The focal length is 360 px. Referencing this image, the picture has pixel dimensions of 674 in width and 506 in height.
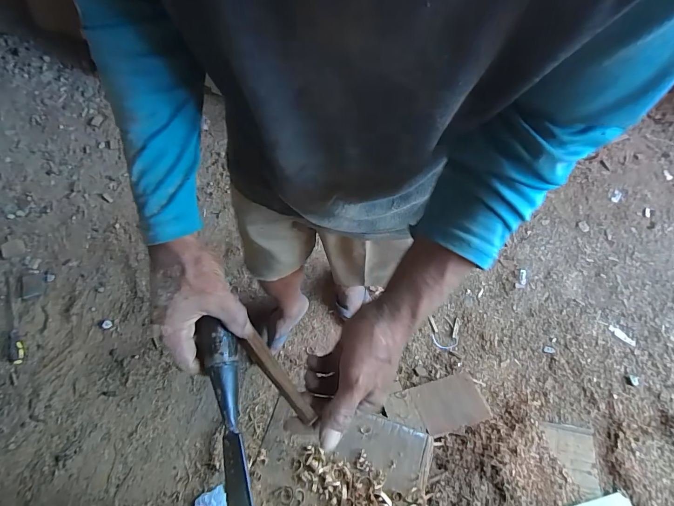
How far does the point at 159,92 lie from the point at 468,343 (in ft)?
3.554

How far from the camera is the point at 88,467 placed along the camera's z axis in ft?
3.312

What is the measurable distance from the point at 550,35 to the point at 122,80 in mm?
323

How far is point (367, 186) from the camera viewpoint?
400 millimetres

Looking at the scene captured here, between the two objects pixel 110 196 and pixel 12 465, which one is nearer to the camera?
pixel 12 465

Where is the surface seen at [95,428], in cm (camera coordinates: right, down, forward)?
(-71.4, 52.0, 105.1)

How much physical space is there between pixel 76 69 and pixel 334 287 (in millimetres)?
1593

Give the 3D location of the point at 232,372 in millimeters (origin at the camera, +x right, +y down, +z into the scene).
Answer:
(-103, 117, 350)

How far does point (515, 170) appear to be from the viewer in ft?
0.950

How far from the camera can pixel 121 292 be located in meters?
1.221

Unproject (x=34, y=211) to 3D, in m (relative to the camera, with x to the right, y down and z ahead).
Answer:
(-1.158, -0.158, 1.359)

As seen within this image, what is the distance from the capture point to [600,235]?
1253mm

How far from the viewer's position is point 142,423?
1.054 m

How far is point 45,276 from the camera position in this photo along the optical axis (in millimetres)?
1235

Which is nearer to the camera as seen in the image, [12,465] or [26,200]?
[12,465]

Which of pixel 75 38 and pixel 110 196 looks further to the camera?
pixel 75 38

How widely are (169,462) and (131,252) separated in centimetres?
69.7

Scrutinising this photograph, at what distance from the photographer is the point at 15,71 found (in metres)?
1.680

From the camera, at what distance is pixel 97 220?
1341mm

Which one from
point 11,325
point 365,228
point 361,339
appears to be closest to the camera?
point 361,339

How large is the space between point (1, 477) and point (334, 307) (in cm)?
104.6

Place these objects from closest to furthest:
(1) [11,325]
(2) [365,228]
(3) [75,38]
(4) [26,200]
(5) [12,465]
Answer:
(2) [365,228] → (5) [12,465] → (1) [11,325] → (4) [26,200] → (3) [75,38]

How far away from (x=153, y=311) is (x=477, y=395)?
38.93 inches
